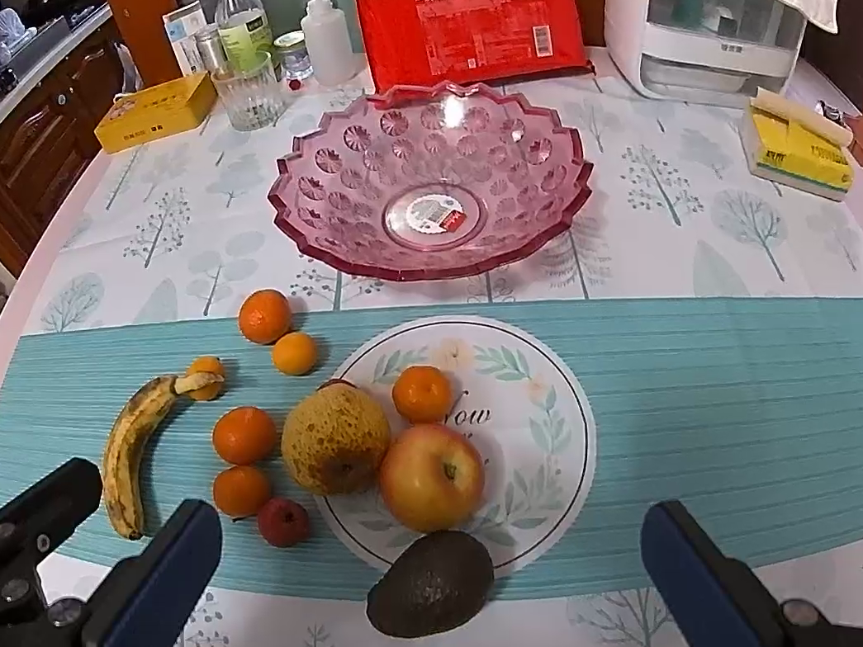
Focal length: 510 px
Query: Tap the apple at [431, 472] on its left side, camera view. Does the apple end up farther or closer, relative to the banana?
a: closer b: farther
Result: b
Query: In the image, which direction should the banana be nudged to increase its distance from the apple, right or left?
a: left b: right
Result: a
